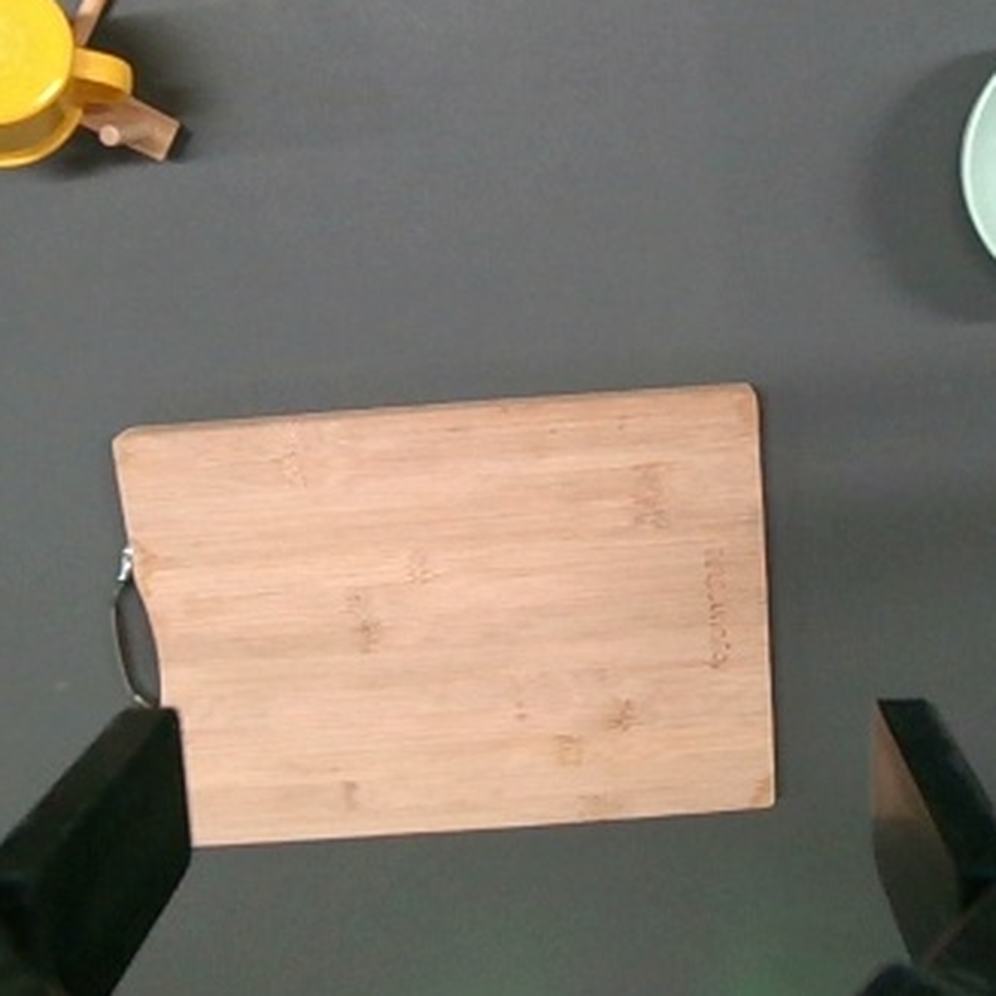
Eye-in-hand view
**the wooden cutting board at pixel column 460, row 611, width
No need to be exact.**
32 cm

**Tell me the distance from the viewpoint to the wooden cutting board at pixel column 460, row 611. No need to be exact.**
62 cm

